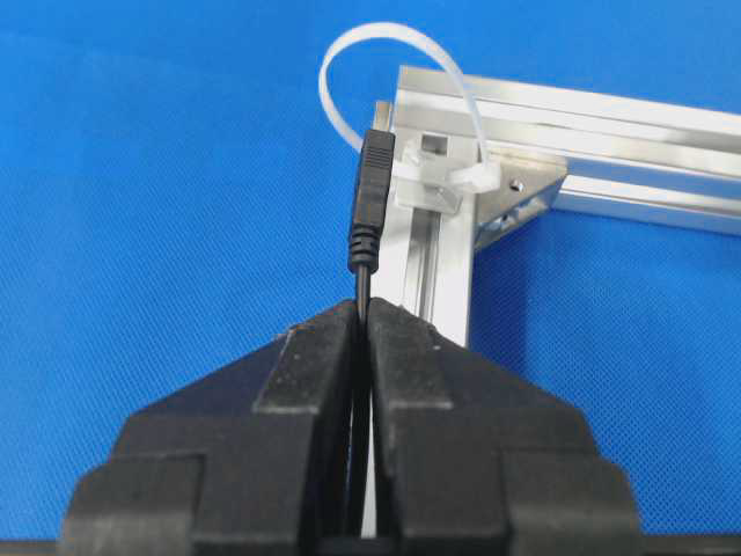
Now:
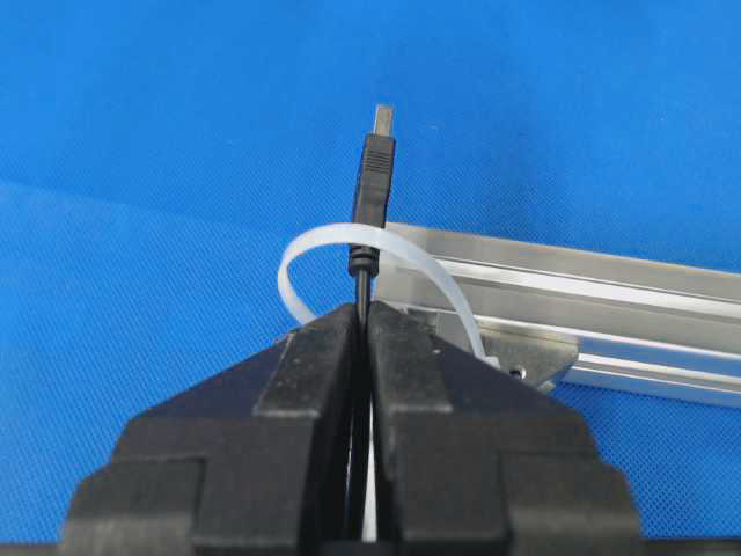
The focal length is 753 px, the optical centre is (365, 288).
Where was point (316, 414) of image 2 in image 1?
on the gripper
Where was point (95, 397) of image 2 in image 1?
[151, 218]
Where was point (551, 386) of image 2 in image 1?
[543, 206]
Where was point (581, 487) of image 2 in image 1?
on the gripper
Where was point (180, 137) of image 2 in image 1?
[221, 12]
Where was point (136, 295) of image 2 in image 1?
[184, 139]
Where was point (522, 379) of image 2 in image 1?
[519, 193]
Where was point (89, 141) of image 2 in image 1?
[141, 15]
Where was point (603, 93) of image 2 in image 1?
out of view
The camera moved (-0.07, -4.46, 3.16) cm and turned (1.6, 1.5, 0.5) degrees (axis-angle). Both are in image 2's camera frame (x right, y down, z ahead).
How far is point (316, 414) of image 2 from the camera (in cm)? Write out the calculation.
Same point in image 1: it moves with the camera, so can't triangulate
Depth by eye ≈ 9.6 cm
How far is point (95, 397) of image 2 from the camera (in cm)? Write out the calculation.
Same point in image 1: (151, 218)
Lens distortion: small
Without the rotation = (151, 218) rotated by (-1.6, -1.5, -0.5) degrees = (130, 241)
Parallax in y = 241 - 397 = -156 px
Pixels from centre = 241 - 288 = -47 px
Depth = (focal length × move down - pixels from centre × move ahead) / parallax = (753 × (-4.46) - (-47) × 3.16) / (-156) = (-3358.38 - (-148.52)) / (-156) = -3209.86 / (-156) = 20.6 cm
